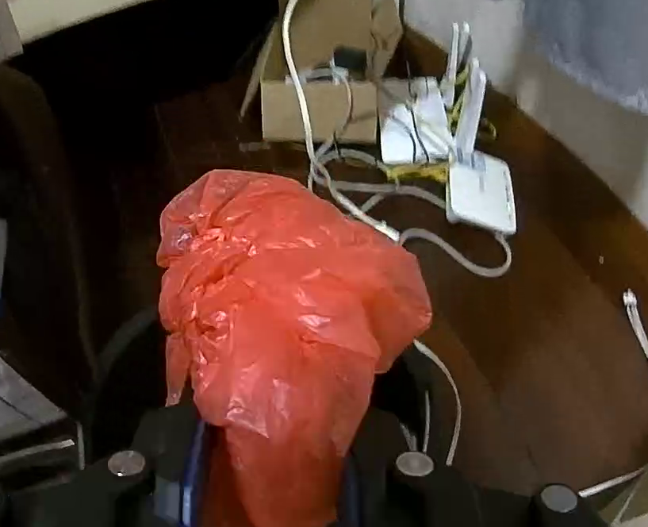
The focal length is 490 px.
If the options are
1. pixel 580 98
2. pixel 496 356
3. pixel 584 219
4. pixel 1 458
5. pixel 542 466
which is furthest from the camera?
pixel 584 219

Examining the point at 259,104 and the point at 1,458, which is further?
the point at 259,104

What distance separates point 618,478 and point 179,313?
0.591 meters

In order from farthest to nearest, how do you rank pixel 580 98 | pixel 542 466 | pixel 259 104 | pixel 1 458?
pixel 259 104
pixel 580 98
pixel 542 466
pixel 1 458

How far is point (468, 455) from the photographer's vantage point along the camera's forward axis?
50.9cm

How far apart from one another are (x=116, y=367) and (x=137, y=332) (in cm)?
3.1

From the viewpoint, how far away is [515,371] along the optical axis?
570 mm

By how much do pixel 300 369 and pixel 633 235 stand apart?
0.718 m

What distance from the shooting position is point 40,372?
34.3cm

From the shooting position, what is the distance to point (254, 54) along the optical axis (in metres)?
1.024

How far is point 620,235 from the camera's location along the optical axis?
0.647 m

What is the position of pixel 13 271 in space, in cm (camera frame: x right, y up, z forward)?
(-40.8, -1.4, 55.2)

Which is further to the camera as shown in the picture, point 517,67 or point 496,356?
point 517,67

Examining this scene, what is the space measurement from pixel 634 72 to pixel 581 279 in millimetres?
358

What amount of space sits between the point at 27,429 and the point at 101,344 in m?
0.217

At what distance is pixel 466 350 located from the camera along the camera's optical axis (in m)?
0.590

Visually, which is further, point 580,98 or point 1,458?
point 580,98

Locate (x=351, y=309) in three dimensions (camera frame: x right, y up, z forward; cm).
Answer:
(0.6, -0.9, 9.9)

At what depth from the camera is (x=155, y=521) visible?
2.61 inches

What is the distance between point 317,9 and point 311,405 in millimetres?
944

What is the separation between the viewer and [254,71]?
90.6 centimetres

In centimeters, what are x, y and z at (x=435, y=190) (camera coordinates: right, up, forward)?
(17.4, 11.1, 74.2)

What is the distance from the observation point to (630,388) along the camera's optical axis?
0.544 metres
